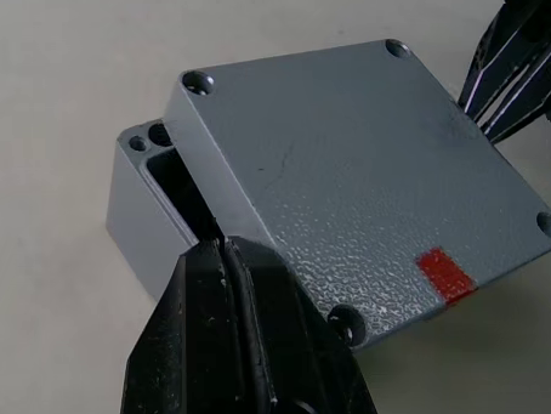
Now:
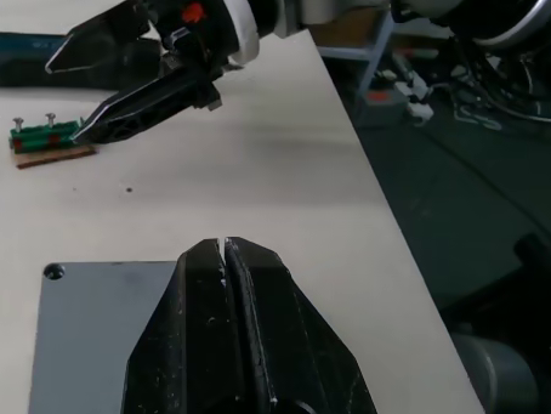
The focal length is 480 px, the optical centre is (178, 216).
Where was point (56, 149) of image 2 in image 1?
out of view
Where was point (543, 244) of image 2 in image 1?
out of view
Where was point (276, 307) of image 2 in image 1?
on the gripper
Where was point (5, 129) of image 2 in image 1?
out of view
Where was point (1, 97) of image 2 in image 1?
out of view
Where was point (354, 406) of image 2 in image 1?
on the gripper
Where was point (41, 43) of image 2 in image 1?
out of view
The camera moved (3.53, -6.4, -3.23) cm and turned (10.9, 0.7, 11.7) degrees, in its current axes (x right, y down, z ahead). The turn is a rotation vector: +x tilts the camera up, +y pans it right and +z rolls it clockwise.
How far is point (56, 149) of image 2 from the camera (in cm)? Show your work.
Match in image 1: out of view, so can't triangulate
Depth ≈ 30.5 cm
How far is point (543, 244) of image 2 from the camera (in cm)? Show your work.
Match in image 1: out of view, so can't triangulate
Depth ≈ 56.6 cm
